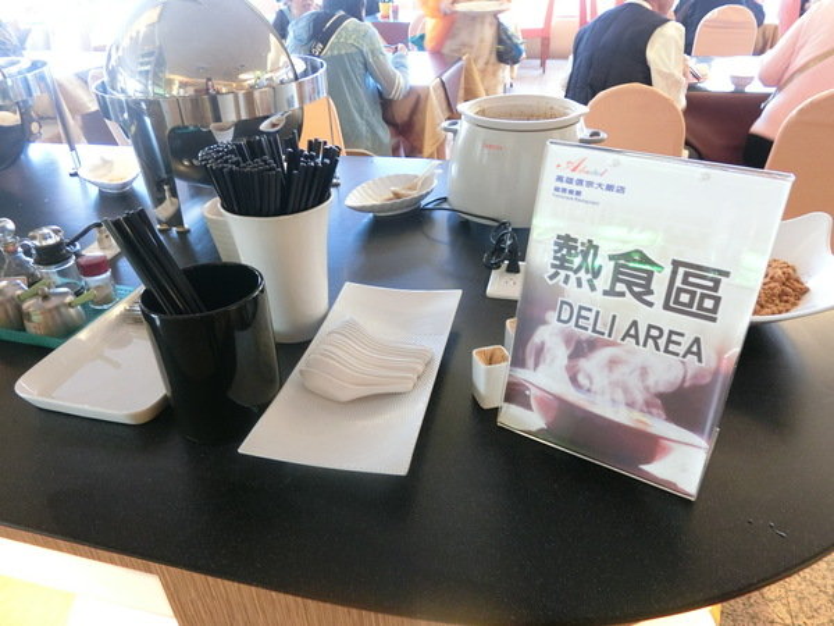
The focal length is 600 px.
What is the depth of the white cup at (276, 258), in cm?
81.9
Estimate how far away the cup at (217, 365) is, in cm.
66.2
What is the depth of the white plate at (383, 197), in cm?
124.5
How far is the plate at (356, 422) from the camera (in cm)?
76.4
